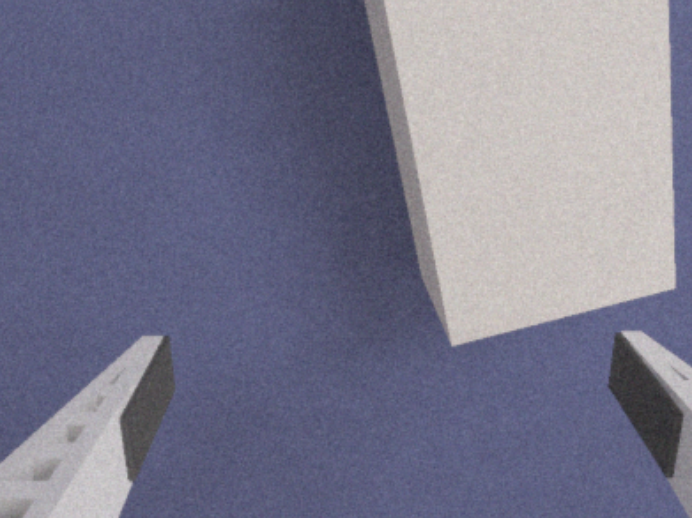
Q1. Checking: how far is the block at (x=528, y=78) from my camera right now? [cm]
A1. 13.0 cm.

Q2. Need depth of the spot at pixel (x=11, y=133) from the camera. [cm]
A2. 15.6 cm.

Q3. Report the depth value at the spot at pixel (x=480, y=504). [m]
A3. 0.235 m.

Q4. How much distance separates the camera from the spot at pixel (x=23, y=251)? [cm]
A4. 17.2 cm.

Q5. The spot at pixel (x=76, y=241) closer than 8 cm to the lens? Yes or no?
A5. No.

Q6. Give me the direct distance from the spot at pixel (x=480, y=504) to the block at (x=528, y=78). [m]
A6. 0.162 m.

